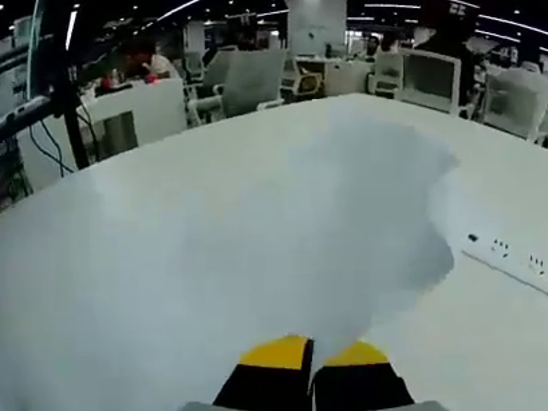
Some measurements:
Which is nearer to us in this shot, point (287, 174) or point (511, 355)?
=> point (511, 355)
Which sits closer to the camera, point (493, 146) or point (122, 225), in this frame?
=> point (122, 225)
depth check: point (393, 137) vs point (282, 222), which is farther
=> point (393, 137)
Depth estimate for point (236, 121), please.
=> around 56.5 centimetres
